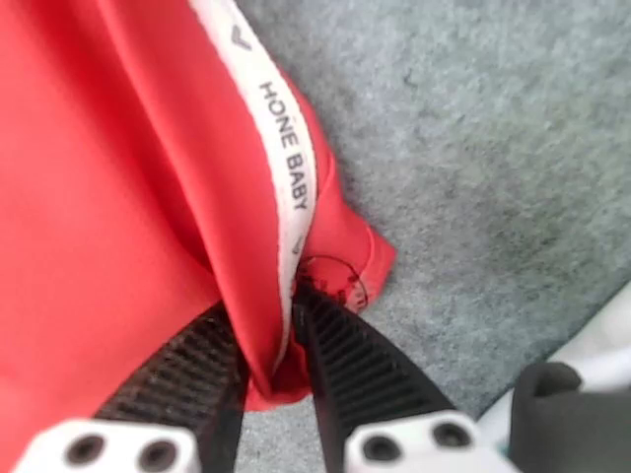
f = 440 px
The distance from the camera to the surface at (332, 228) is 4.2 inches.
Comparing the surface at (570, 54) with the surface at (537, 316), the nearer to the camera is the surface at (570, 54).
The distance from the camera to the surface at (552, 220) comes out to 4.2 inches.
As the crow flies, the surface at (570, 54) to the surface at (348, 155) is 1.9 inches.
Seen from the camera, the surface at (348, 155) lies at a depth of 4.0 inches.
Measured from the camera, the surface at (463, 109) is 3.8 inches away.
Going straight from the surface at (332, 228) to the surface at (463, 109) covers 1.5 inches.
